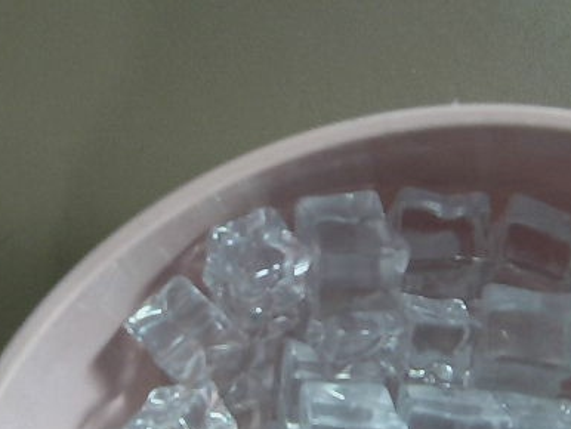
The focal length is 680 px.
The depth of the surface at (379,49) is 21 cm.
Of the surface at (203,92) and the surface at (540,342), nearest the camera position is the surface at (540,342).
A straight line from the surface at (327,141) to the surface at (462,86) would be 11 cm long.
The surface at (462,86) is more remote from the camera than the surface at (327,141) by 9 cm.
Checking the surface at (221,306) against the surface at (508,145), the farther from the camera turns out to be the surface at (221,306).
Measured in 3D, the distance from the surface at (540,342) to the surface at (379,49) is 10 cm.
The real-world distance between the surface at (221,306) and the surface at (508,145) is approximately 8 cm.
